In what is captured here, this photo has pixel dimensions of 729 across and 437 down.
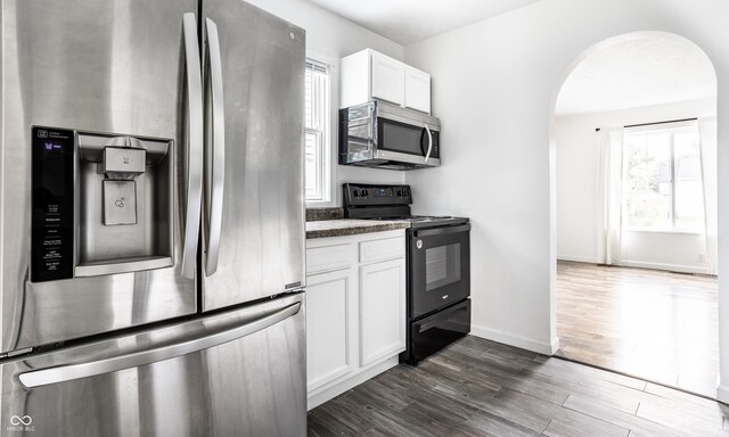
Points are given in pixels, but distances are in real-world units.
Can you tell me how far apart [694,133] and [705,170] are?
577 millimetres

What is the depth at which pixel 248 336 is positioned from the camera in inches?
52.0

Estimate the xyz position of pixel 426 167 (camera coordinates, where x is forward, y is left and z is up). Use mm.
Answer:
(3371, -553, 452)

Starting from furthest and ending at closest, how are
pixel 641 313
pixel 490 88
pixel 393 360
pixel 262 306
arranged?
1. pixel 641 313
2. pixel 490 88
3. pixel 393 360
4. pixel 262 306

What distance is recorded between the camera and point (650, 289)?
180 inches

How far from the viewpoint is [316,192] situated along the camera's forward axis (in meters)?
2.89

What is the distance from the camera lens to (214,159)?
1168 mm

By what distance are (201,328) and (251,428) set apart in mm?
435

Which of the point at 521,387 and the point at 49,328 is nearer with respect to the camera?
the point at 49,328

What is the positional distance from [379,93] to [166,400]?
2.37m

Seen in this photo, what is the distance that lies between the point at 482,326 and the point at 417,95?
197 centimetres

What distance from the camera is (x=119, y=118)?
3.31ft

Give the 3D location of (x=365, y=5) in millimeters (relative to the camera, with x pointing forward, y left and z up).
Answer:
(2777, -4, 1568)

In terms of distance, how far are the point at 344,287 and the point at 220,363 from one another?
94 centimetres

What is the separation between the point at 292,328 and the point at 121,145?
87cm

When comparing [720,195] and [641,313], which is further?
[641,313]

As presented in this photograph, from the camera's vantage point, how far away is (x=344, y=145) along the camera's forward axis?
2934 mm

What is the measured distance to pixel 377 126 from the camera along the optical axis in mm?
2756

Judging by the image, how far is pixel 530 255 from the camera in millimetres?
2801

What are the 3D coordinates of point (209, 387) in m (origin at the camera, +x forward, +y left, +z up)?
(1.21, 0.50, -0.54)

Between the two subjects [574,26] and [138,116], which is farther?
[574,26]

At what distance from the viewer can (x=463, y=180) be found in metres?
3.16

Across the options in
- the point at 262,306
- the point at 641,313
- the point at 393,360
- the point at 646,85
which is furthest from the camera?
the point at 646,85
